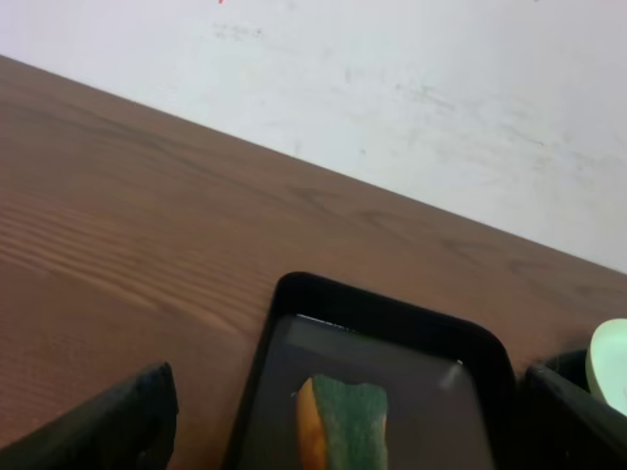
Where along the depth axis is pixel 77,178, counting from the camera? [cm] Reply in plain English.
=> From where the picture was taken, pixel 77,178 is about 41.3 cm away.
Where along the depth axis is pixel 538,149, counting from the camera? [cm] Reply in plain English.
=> From where the picture was taken, pixel 538,149 is about 53.1 cm away.
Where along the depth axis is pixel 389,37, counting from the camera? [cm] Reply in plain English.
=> From where the picture was taken, pixel 389,37 is about 48.9 cm away.
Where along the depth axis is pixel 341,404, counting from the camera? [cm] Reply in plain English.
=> From where the picture was taken, pixel 341,404 is about 25.2 cm away.
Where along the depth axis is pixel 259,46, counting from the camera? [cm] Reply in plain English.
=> From where the picture was taken, pixel 259,46 is about 51.6 cm away.
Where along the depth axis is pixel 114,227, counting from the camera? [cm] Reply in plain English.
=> From where the picture was taken, pixel 114,227 is about 37.2 cm away.
